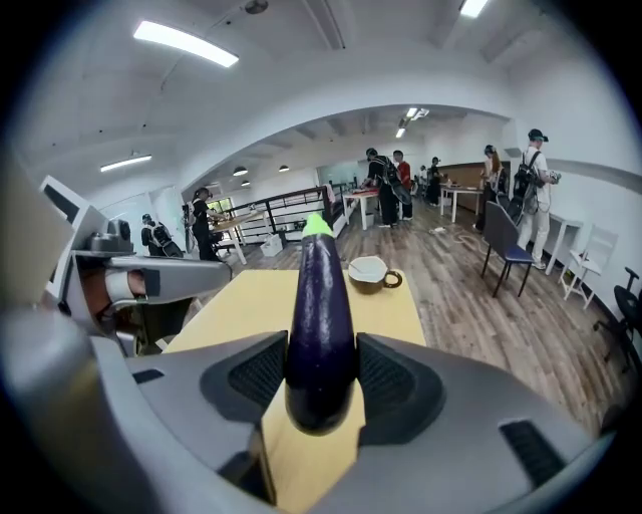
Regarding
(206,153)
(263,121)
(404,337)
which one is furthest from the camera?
(206,153)

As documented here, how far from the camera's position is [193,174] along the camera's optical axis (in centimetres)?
313.3

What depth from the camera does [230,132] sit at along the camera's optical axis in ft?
7.860

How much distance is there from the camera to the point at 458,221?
113.10 inches

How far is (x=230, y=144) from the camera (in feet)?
8.283

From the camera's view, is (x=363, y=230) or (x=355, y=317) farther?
(x=363, y=230)

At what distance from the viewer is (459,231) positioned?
7.784 feet

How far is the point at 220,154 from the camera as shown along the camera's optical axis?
105.71 inches

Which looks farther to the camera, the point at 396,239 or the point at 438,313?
the point at 396,239

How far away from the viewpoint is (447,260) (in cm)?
165.7

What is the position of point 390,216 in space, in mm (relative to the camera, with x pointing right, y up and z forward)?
(1437, 894, 3043)

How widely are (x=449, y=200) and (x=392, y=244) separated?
4332mm

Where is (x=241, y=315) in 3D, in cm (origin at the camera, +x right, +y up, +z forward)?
(-22.7, -15.9, 37.1)

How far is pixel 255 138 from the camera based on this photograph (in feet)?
7.749

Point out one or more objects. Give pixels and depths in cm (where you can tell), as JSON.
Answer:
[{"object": "yellow table", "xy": [241, 292], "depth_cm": 46.8}, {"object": "cup", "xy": [368, 273], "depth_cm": 36.3}, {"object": "dark purple eggplant", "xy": [322, 322]}]

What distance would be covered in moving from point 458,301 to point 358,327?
141.8 cm

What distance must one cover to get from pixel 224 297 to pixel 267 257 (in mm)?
2432

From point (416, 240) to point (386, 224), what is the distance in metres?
0.998
